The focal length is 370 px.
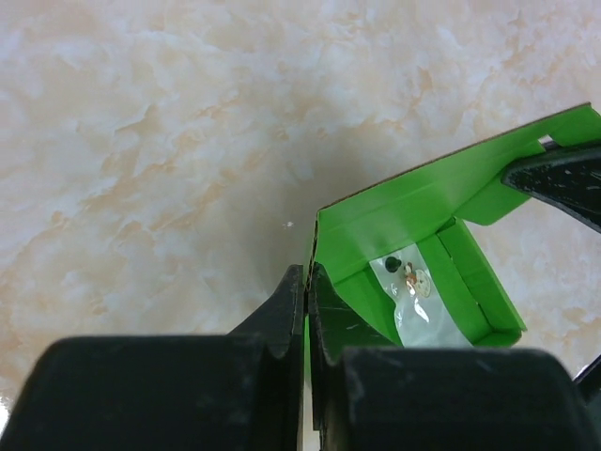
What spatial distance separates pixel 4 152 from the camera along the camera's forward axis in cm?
18.8

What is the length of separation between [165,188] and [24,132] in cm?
7.6

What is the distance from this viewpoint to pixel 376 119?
270 millimetres

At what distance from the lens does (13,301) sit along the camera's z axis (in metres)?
0.18

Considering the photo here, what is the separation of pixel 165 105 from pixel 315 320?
18.3cm

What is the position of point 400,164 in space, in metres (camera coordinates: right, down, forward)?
(0.071, -0.045, 0.272)

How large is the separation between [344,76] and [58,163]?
0.19 m

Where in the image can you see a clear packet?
(413, 303)

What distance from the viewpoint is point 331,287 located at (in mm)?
116

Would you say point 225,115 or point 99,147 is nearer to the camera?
point 99,147

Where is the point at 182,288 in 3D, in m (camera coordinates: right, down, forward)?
(-0.070, 0.036, 0.208)

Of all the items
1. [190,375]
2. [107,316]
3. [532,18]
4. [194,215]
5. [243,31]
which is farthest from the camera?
[532,18]

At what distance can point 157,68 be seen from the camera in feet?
0.72

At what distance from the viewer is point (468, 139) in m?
0.30

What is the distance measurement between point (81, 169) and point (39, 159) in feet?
0.07

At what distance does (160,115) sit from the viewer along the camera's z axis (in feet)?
0.71

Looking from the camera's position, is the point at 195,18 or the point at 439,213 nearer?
the point at 439,213

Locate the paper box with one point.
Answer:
[413,210]

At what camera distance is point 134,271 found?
20.1 cm
